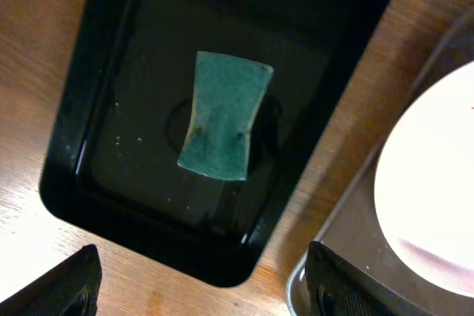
in the frame, does the glossy black tray at column 68, row 158 sit left or right of the green sponge at column 224, row 115?
Answer: Left.
In the direction the gripper is pointing, would moving 69 millimeters take the fingertips beyond the green sponge at column 224, row 115?
Answer: No.
